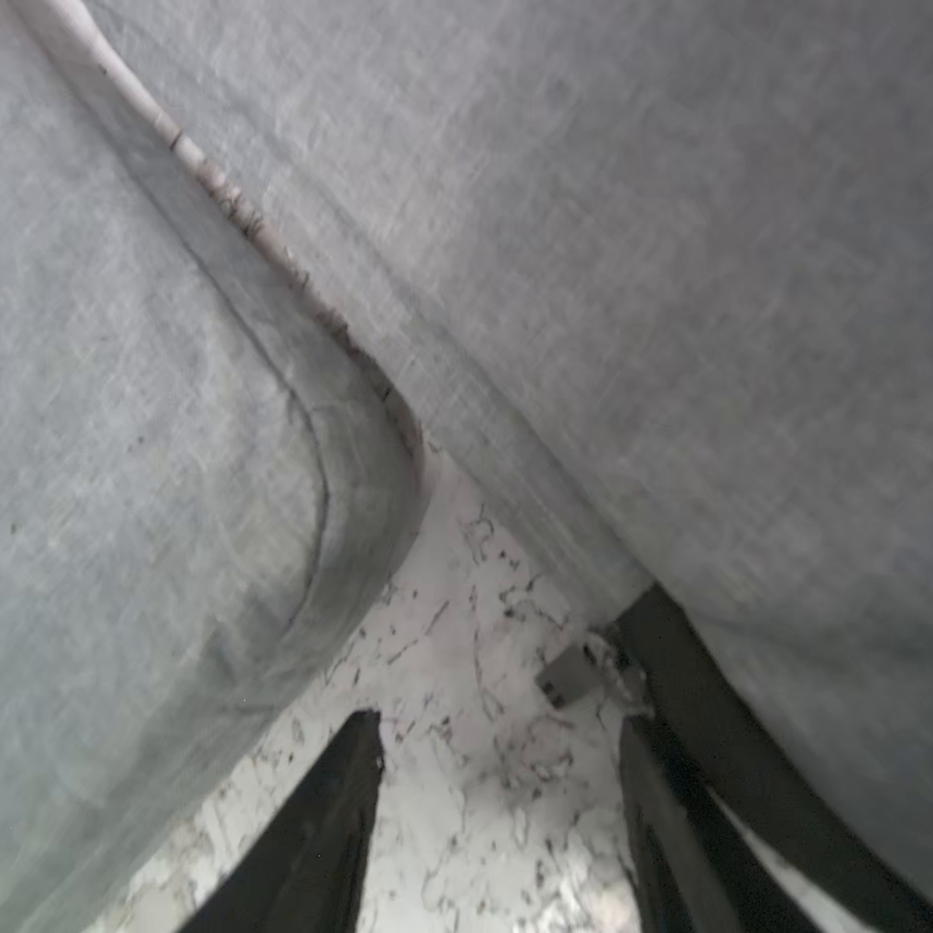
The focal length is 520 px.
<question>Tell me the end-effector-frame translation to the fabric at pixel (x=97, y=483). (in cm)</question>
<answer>Shift 7.9 cm left, 4.0 cm up and 2.4 cm forward.</answer>
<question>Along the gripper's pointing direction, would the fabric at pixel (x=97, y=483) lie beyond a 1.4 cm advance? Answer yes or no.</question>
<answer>yes</answer>
